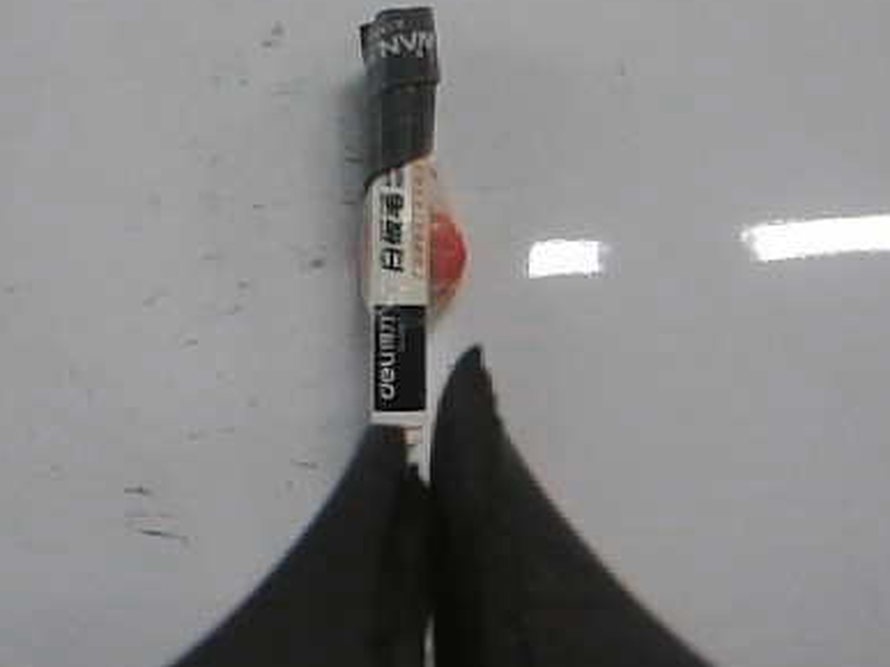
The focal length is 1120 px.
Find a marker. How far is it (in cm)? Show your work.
Position in the image: (399, 42)
Edges: (364, 227), (428, 227)
Size in pixels = 428 - 364 = 64 px
Actual size ~ 1.7 cm
Depth = focal length * actual size / size in pixels = 1120 * 1.7 / 64 = 29.8 cm
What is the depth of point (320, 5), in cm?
34.4
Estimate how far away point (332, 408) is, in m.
0.325
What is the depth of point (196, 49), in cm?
34.4
